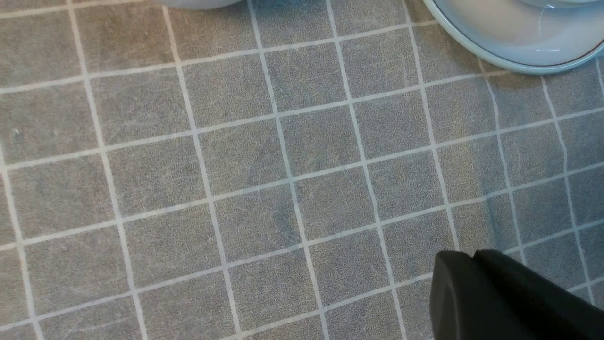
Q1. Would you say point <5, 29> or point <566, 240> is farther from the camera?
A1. Point <566, 240>, it's more distant.

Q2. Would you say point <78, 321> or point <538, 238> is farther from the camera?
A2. Point <538, 238>, it's more distant.

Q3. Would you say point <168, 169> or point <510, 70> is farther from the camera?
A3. Point <510, 70>, it's more distant.

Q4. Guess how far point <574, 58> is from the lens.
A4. The camera is 287 mm from point <574, 58>.

